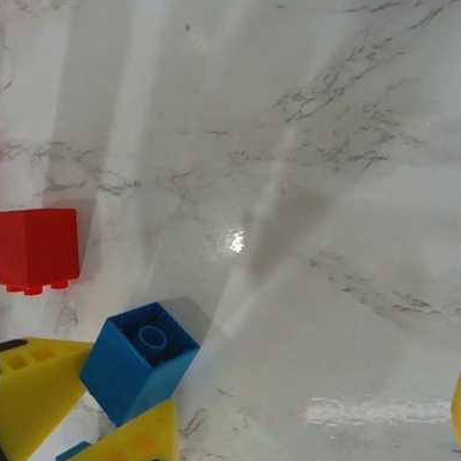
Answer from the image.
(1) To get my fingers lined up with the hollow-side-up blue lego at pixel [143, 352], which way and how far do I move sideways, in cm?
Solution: left: 3.5 cm
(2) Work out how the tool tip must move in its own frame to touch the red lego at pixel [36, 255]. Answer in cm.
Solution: left: 9.5 cm, down: 4.6 cm, forward: 13.2 cm
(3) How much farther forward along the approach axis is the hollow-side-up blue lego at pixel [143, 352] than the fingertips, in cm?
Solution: 8.6 cm
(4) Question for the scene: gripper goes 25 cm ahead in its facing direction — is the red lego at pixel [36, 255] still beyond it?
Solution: no
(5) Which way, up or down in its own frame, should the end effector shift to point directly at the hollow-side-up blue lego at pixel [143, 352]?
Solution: down
